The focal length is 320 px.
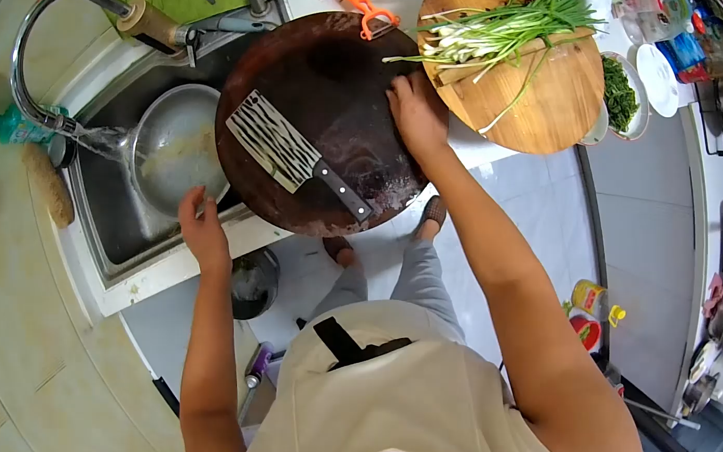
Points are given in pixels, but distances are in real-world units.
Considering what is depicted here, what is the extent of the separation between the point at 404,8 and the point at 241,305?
1.19 m

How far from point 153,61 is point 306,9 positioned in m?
0.34

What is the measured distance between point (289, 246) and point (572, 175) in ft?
4.46

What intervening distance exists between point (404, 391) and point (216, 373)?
0.24 metres

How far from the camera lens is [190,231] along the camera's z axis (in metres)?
0.42

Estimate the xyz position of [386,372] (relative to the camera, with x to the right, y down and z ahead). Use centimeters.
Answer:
(2.4, 15.1, 30.5)

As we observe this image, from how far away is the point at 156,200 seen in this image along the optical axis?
0.68 m

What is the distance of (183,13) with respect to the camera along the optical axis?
0.42 metres

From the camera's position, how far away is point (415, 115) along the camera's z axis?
0.42 meters

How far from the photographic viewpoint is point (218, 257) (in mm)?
417

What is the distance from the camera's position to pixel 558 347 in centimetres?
23.2

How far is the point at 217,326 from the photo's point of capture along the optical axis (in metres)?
0.39

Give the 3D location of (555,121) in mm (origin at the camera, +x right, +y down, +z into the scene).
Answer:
(272, -153, 376)

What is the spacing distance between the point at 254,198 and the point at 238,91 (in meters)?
0.19

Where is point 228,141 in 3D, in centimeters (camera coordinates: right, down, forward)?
(-22.6, -14.2, 49.2)

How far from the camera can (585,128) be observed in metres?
0.37

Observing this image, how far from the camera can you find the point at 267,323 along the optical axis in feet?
4.42
